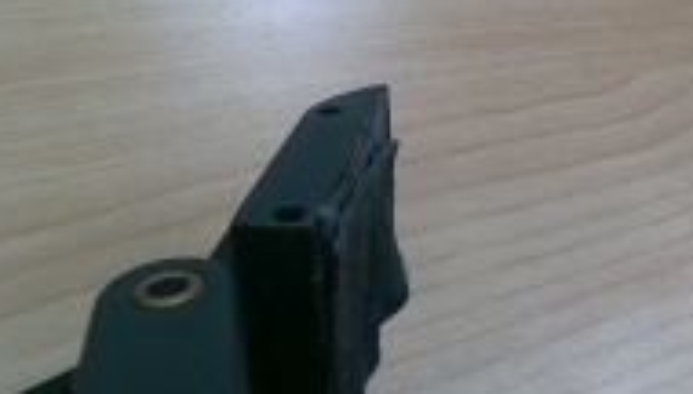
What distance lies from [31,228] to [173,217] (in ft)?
0.074

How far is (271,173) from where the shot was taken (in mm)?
86

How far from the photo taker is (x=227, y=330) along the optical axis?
6.7 cm

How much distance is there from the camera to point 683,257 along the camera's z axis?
151 mm

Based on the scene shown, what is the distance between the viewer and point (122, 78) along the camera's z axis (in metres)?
0.172

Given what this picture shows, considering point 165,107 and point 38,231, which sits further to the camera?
point 165,107

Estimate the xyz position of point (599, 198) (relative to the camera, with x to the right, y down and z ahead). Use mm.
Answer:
(53, 1, 160)

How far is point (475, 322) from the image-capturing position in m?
0.140

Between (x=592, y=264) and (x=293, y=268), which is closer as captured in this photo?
(x=293, y=268)

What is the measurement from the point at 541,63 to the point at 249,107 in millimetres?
70

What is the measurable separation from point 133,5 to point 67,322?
8.1cm

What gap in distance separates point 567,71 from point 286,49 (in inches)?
2.61

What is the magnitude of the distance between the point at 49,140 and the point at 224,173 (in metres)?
0.032

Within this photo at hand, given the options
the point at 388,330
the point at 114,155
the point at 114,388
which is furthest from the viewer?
the point at 114,155

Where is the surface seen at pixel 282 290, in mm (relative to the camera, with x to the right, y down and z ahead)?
(-6, 9, 77)

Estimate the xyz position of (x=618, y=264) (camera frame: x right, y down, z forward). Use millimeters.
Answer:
(53, 13, 149)

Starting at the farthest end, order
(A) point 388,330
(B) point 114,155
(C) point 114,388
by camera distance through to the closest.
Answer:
(B) point 114,155 > (A) point 388,330 > (C) point 114,388

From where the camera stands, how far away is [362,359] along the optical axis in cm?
9.0

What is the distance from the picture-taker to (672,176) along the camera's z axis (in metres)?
0.165

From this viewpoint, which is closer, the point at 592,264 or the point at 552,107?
the point at 592,264

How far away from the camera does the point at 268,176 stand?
0.085m

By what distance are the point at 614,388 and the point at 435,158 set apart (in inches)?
2.30

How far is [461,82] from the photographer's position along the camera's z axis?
18.0 cm
